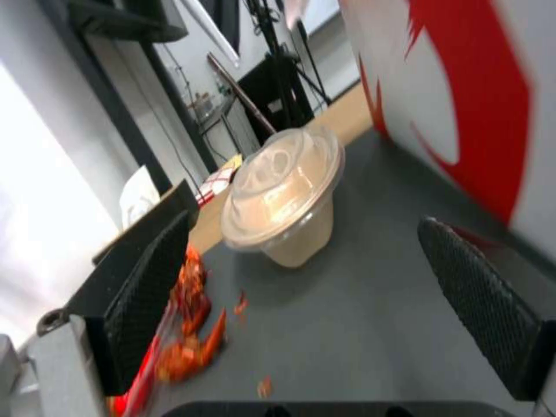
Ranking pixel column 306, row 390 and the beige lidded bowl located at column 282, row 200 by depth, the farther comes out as the beige lidded bowl located at column 282, row 200.
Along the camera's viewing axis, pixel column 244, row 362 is 0.258 m out.
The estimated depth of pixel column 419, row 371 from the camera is 0.175 m.
